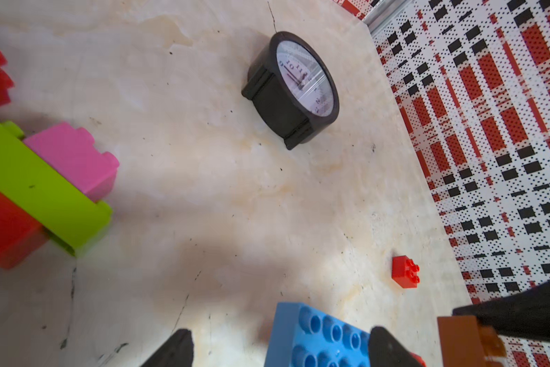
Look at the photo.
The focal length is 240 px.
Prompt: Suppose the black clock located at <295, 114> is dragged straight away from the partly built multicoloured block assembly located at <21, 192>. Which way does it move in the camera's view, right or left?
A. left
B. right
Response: B. right

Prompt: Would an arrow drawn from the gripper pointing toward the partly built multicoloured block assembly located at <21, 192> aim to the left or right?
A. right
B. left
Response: B. left

